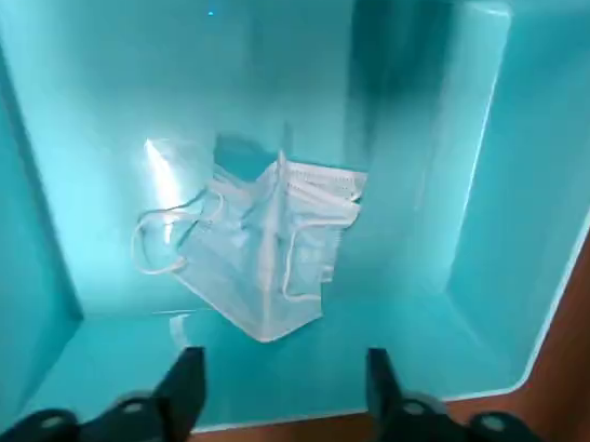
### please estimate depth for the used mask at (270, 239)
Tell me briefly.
Looks like 25.6cm.

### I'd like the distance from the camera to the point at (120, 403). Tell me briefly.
Maybe 10.6cm.

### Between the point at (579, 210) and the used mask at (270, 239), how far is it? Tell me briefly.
Straight line: 17.3cm.

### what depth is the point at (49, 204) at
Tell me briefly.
Its depth is about 27.3cm.

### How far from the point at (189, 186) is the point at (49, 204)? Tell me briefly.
About 8.9cm apart.

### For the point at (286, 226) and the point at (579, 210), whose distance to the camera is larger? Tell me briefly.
The farther one is the point at (286, 226).

